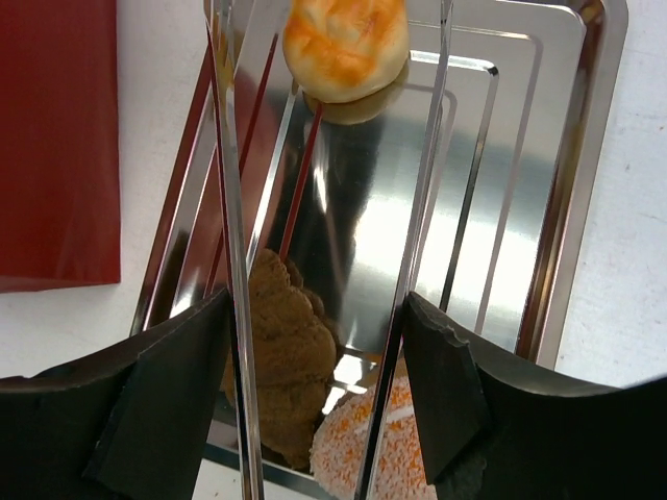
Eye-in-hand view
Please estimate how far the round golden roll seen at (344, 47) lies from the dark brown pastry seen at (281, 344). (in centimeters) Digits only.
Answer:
17.0
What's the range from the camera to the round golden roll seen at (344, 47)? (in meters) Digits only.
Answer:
0.232
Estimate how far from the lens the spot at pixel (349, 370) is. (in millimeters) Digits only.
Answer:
256
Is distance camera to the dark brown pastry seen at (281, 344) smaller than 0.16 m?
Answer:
No
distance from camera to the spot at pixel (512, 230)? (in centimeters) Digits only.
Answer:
24.7
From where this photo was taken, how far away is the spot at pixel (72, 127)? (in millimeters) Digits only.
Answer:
246
